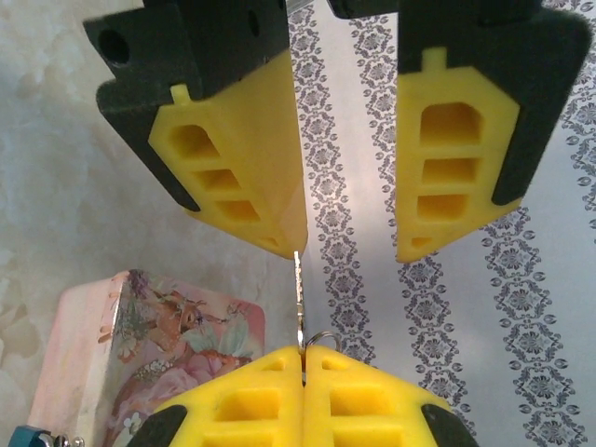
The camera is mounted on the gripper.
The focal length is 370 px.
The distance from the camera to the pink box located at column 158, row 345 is 27.7 cm.
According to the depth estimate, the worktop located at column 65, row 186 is 32.5 cm from the camera.
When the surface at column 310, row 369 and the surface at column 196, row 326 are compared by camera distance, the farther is the surface at column 196, row 326.
